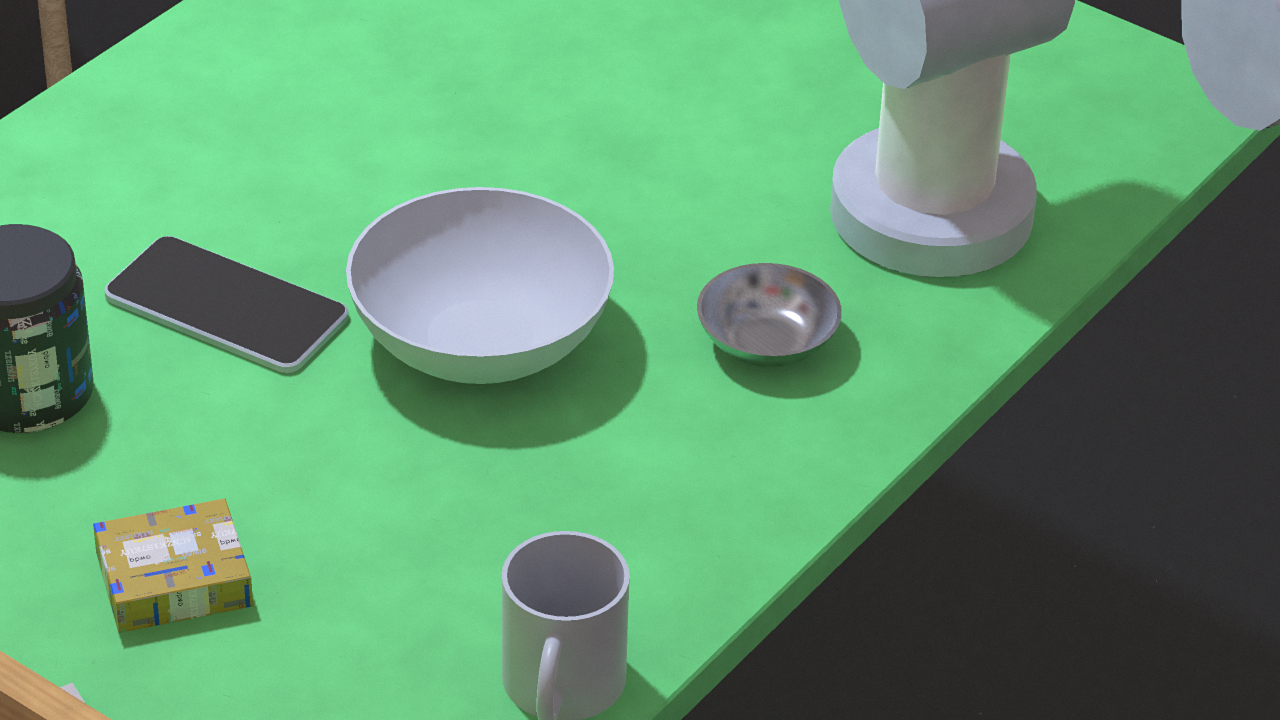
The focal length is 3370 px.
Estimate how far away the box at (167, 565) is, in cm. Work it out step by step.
Physical span ≈ 8.6 cm
Opposite edges: (103, 578), (242, 551)
Apparent span = √((242 - 103)² + (578 - 551)²) = 142 px
Depth = focal length × physical span / apparent span = 3370 × 8.6 / 142 = 204.1 cm
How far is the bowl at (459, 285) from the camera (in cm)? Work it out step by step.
Physical span ≈ 17.4 cm
Opposite edges: (348, 285), (611, 285)
Apparent span = 611 - 348 = 263 px
Depth = focal length × physical span / apparent span = 3370 × 17.4 / 263 = 223.0 cm
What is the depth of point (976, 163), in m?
2.296
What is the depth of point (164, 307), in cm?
226.1
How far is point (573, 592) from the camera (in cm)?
202.5
